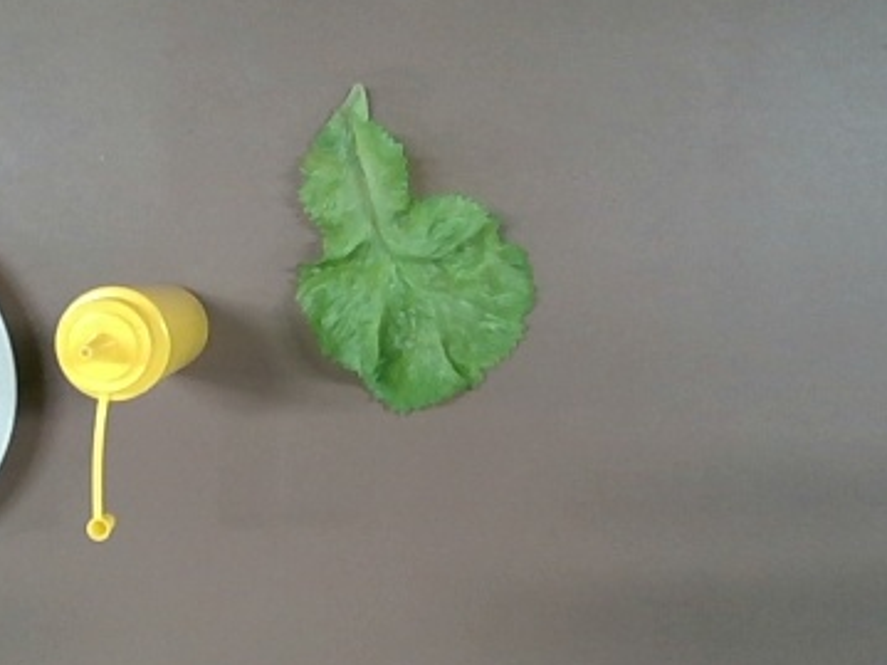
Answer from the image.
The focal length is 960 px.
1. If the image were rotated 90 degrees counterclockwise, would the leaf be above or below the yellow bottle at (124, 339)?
Above
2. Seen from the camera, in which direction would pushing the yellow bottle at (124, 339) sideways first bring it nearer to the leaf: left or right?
Right
